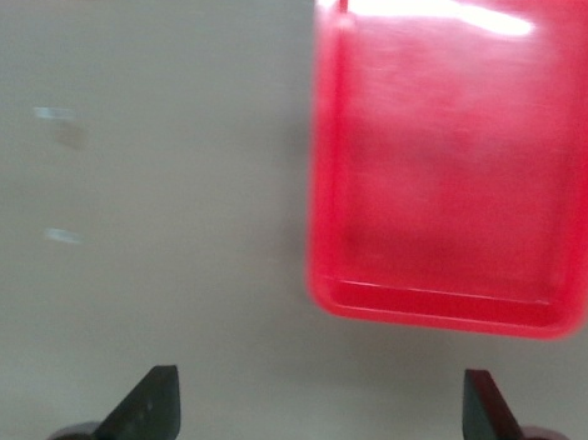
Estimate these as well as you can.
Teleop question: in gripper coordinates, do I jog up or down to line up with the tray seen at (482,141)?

up

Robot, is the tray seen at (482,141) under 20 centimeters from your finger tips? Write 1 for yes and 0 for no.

0

